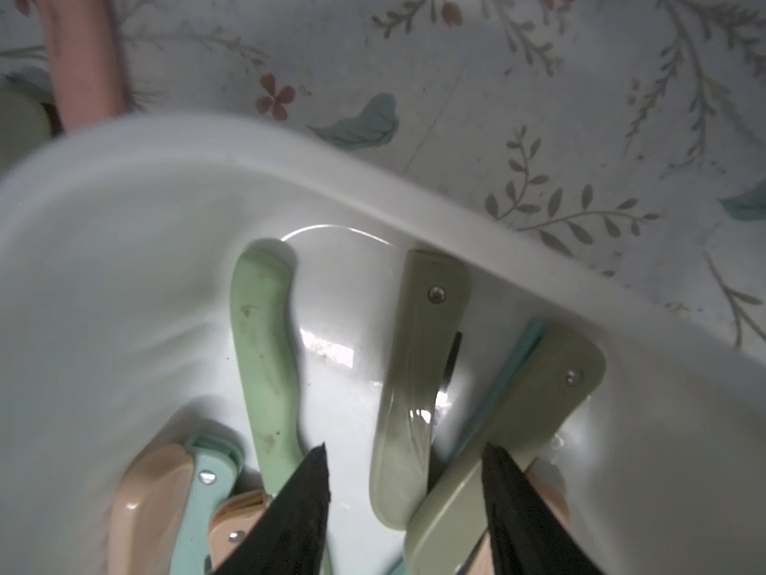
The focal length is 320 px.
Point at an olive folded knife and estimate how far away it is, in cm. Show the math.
Pixel: (413, 378)
Opposite edges: (386, 525), (442, 253)
Size in pixels = √((442 - 386)² + (525 - 253)²) = 278 px
True size ≈ 8.6 cm
Distance = focal length · true size / size in pixels = 320 · 8.6 / 278 = 9.9 cm
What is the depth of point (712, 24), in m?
0.09
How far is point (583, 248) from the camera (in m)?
0.10
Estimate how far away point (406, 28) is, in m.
0.09
